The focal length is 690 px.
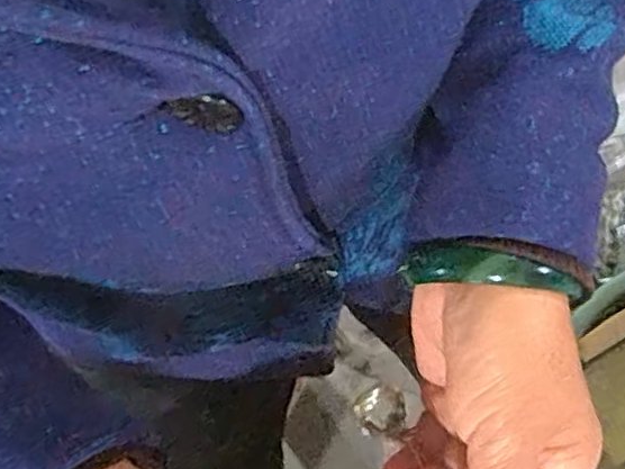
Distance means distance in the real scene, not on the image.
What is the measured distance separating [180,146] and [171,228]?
0.038 m

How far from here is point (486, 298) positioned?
23.1cm

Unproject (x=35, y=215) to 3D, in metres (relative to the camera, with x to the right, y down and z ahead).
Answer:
(-0.091, -0.007, 0.250)

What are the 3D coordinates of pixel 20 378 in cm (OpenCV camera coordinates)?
(-10.5, 5.3, 27.8)

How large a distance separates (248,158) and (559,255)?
111mm

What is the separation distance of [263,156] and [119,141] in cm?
4.5

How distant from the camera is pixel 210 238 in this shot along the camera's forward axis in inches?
10.46

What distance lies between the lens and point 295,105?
232 millimetres

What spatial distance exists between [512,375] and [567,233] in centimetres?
5.3

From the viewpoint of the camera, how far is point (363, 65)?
0.778 feet

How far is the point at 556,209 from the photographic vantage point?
0.231 m

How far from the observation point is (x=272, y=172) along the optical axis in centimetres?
24.1

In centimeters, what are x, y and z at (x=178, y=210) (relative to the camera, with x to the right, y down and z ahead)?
(-4.6, -0.9, 25.4)

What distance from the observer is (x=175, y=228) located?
26.0 cm

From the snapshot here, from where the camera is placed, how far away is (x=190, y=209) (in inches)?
9.99

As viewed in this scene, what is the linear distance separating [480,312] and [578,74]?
0.099 meters

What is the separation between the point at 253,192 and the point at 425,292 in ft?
0.251

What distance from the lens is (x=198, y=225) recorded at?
259mm
